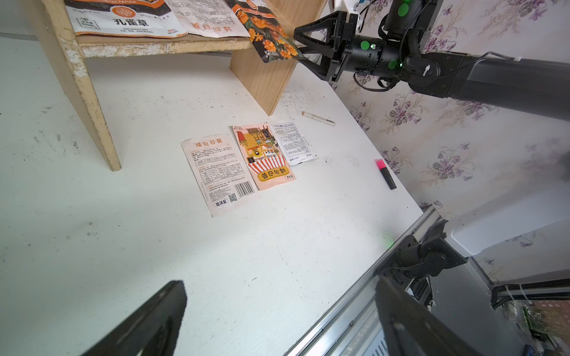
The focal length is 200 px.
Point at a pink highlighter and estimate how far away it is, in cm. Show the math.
Location: (385, 174)
Edges: (378, 159), (394, 188)
Span in the image = √((394 − 378)² + (188 − 159)²) = 33 px
True span ≈ 10.8 cm
Distance from the camera = focal length × true span ÷ span in the image = 200 × 10.8 ÷ 33 = 65.5 cm
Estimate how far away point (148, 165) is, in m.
0.38
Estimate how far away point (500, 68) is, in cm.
26.7
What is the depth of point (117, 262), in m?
0.29
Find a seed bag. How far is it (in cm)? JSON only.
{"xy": [268, 33], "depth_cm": 35.2}
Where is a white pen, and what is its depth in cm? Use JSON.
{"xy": [319, 118], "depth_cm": 68.6}
